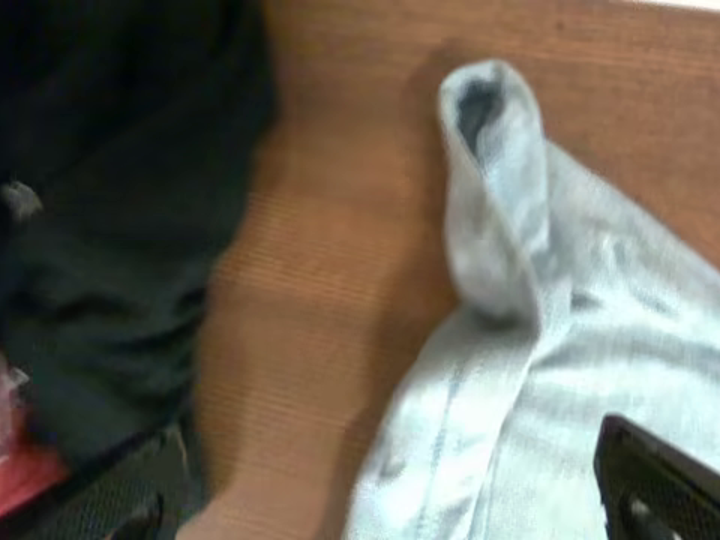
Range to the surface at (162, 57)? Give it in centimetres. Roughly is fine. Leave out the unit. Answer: 18
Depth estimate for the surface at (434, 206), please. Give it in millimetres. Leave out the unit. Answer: 202
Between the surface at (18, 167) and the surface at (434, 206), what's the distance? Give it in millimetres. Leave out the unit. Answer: 159
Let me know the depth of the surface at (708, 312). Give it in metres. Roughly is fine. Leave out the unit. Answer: 0.18
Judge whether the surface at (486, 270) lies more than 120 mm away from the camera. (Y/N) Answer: Y
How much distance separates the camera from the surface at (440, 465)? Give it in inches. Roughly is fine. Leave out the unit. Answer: 7
